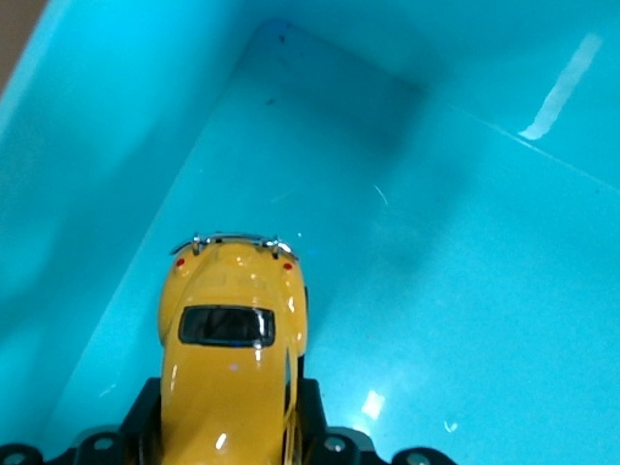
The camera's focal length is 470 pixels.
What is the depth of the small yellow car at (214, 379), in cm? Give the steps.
Real size ≈ 3.7 cm
Edges: (162, 379), (297, 381)
Size in the image = √((297 - 162)² + (381 - 379)²) = 135 px
Distance = focal length · real size / size in the image = 470 · 3.7 / 135 = 12.9 cm
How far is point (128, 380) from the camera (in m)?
0.204
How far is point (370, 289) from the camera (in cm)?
19.3
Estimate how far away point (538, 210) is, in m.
0.184
